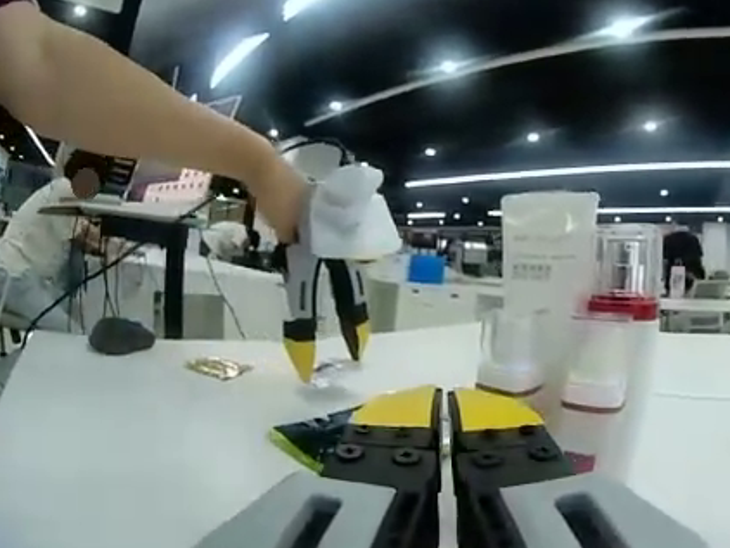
1. Distance of pixel (246, 4) relative to pixel (526, 293)? I need it in centimeters. Answer in JSON.
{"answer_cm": 70.5}
2. Distance of pixel (436, 277) relative to pixel (431, 159)? I need it in centimeters. Answer in JSON.
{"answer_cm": 239.7}
3. Distance of pixel (248, 384) relative to pixel (203, 294)? I need it in centimeters. Answer in JSON.
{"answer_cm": 168.4}
